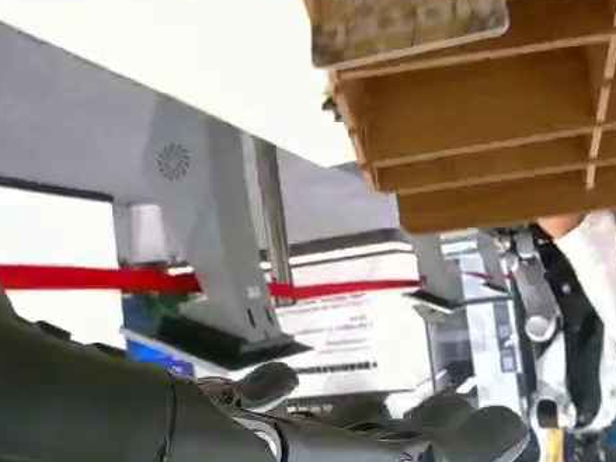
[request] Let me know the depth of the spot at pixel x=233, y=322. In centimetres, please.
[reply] ~151.8 centimetres
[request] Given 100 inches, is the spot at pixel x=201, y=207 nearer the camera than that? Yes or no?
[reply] Yes
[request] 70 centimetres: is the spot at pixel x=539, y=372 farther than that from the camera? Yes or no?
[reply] Yes
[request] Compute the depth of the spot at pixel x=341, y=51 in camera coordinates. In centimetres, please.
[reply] ~17.3 centimetres
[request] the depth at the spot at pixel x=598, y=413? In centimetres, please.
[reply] ~186.5 centimetres
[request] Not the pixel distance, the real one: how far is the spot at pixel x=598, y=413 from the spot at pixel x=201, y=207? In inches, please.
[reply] ~55.3 inches
